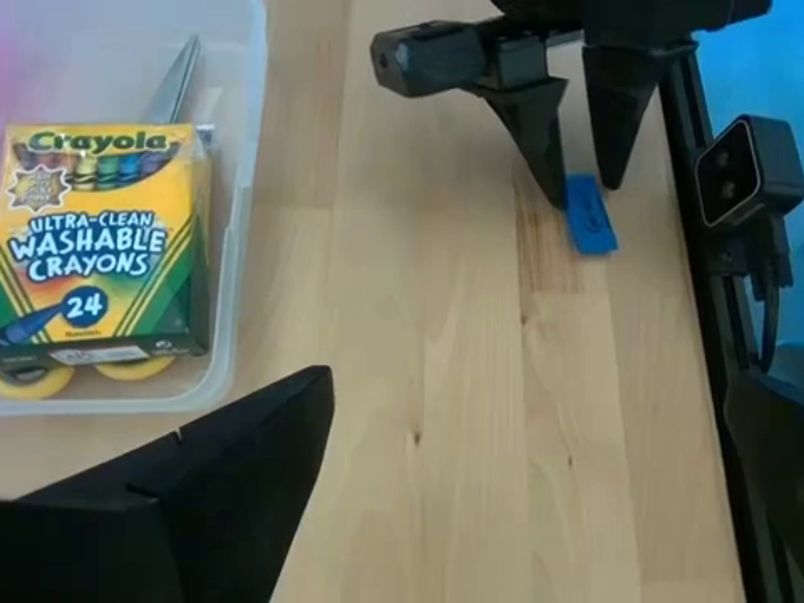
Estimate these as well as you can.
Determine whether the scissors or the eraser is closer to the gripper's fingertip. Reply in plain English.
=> The eraser.
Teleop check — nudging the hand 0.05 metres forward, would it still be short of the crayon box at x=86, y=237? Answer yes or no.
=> Yes.
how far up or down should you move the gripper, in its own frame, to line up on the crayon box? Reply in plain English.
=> That's 0.010 metres up, gripper frame.
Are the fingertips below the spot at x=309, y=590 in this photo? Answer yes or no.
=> No.
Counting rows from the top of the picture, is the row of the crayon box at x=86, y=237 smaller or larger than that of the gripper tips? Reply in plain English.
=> The row number is smaller for the crayon box at x=86, y=237.
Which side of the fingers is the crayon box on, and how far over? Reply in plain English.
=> Best guess: 0.163 metres left.
